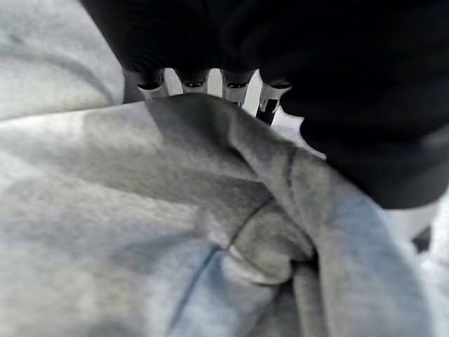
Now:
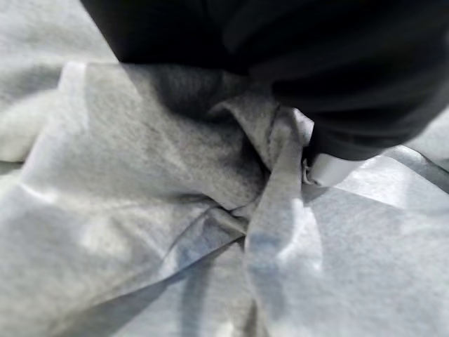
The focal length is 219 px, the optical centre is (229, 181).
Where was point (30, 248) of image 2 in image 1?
out of view
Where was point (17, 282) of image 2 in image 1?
out of view
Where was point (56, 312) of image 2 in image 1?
out of view
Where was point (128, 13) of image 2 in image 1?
on the gripper
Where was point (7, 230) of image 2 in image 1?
out of view
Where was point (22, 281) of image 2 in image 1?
out of view
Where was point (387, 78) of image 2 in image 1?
on the gripper
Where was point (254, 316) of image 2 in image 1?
out of view
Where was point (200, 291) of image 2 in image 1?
out of view
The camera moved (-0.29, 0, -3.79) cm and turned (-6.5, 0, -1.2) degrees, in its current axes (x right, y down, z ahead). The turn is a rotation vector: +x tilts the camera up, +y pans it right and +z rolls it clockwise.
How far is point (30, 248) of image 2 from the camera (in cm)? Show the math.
Same point in image 1: out of view, so can't triangulate
Depth ≈ 8.6 cm
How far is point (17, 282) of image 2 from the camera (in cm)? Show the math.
Same point in image 1: out of view, so can't triangulate
Depth ≈ 7.9 cm
